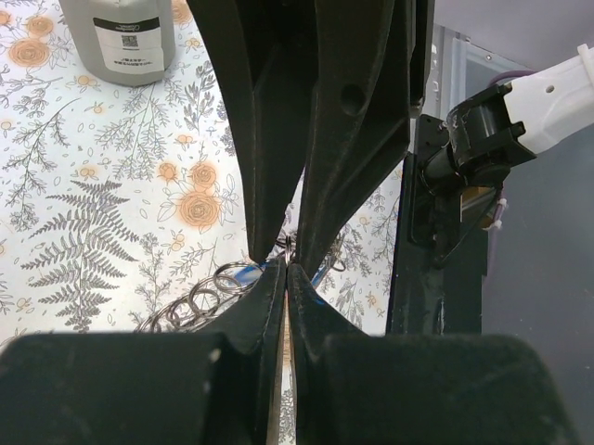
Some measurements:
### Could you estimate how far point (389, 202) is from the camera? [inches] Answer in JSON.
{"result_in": 18.3}

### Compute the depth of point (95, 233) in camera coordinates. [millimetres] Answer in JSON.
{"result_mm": 364}

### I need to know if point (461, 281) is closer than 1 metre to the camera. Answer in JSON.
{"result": true}

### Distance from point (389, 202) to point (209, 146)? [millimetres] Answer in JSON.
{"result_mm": 233}

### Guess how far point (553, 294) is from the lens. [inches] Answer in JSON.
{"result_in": 19.1}

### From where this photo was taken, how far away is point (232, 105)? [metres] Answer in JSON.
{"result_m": 0.136}

